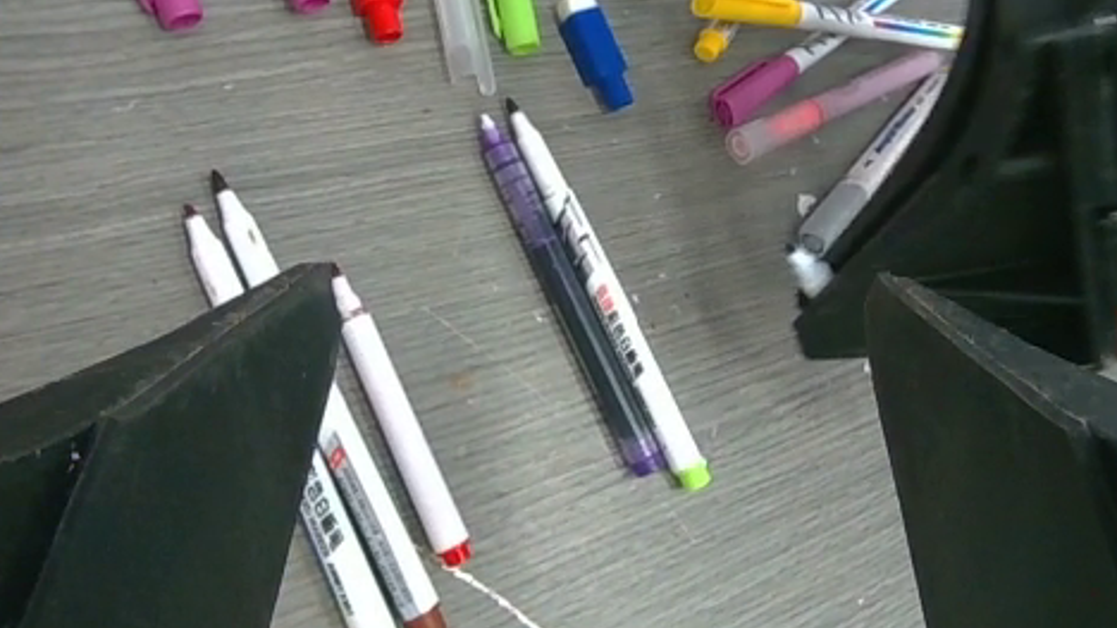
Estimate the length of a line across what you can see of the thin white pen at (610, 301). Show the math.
Actual size ≈ 13.0 cm
Endpoints: (517, 106), (699, 488)
Size in the image = sqrt((699 - 517)^2 + (488 - 106)^2) = 423 px
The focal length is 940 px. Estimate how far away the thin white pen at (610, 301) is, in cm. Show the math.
Depth = focal length * actual size / size in the image = 940 * 13.0 / 423 = 28.9 cm
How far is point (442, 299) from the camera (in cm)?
27.2
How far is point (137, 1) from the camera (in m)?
0.258
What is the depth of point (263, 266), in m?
0.245
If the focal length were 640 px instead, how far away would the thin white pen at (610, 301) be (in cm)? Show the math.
Depth = focal length * actual size / size in the image = 640 * 13.0 / 423 = 19.7 cm
